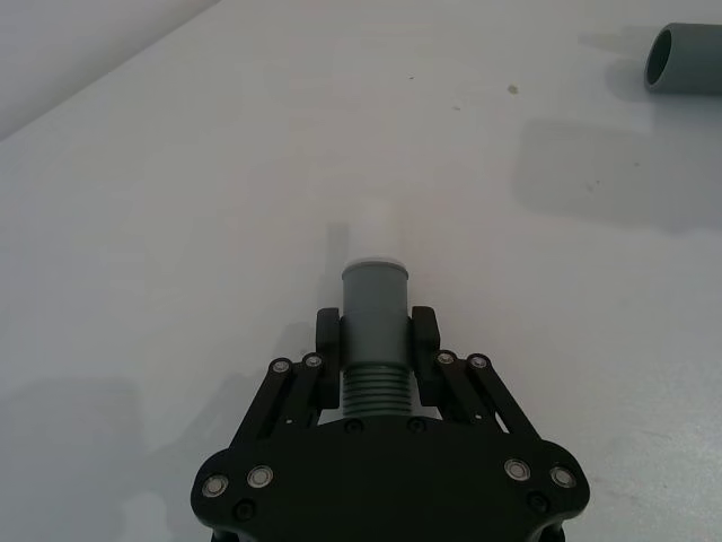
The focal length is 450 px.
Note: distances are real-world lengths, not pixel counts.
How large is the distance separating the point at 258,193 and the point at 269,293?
50 millimetres

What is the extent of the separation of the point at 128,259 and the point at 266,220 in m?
0.064

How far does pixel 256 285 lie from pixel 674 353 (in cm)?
16.8

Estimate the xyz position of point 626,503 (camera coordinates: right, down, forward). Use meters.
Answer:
(0.087, 0.075, 0.144)

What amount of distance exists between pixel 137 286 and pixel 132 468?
0.243 ft

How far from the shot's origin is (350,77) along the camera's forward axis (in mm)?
237

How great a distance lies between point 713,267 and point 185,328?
22.3 cm

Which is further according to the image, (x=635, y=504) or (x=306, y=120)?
(x=306, y=120)

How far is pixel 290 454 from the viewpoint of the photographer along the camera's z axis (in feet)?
0.345

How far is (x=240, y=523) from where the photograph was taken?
8.8cm

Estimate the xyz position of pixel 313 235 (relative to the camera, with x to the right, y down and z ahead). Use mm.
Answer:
(-21, -17, 202)

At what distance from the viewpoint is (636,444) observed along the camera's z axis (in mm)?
152

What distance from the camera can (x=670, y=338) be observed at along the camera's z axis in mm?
171

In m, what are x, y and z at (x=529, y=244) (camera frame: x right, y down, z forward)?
(0.071, -0.012, 0.185)

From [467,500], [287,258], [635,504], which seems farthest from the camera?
[287,258]

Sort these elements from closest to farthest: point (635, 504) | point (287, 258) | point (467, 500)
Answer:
point (467, 500) < point (635, 504) < point (287, 258)

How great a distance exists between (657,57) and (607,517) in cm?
21.4

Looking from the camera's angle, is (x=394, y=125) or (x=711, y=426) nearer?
(x=711, y=426)

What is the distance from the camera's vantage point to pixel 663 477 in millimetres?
148

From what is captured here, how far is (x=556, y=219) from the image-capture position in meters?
0.190

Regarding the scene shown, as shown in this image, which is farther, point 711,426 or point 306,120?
point 306,120

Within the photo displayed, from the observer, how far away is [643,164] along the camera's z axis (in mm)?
206

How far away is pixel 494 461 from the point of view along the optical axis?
3.88 inches
